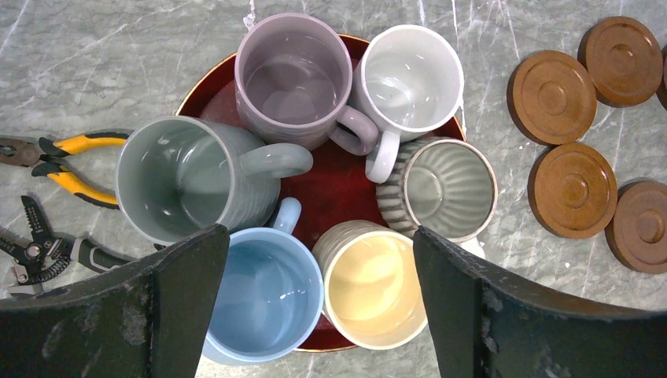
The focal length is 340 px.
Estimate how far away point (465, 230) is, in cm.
29.1
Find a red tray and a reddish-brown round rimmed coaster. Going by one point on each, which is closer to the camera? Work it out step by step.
Red tray: pixel (334, 190), depth ≈ 34.6 cm
Reddish-brown round rimmed coaster: pixel (573, 194), depth ≈ 38.6 cm
Compare the depths: 34.6 < 38.6
Answer: red tray
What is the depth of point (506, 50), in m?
0.391
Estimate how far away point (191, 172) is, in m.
0.308
